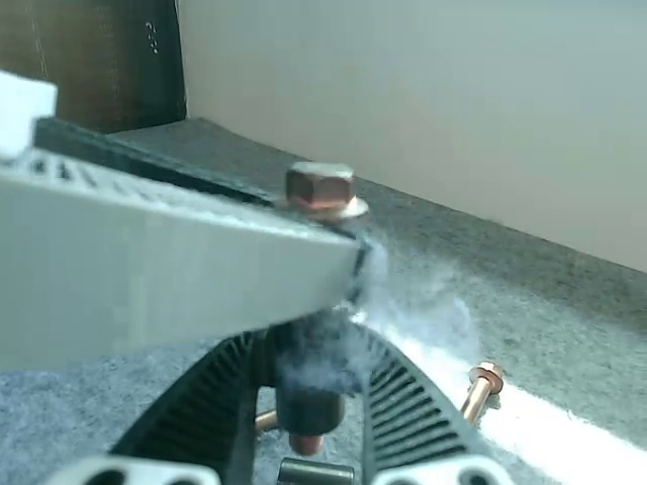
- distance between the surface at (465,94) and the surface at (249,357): 16 inches
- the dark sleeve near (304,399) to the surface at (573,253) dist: 15 inches
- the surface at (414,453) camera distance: 3 inches
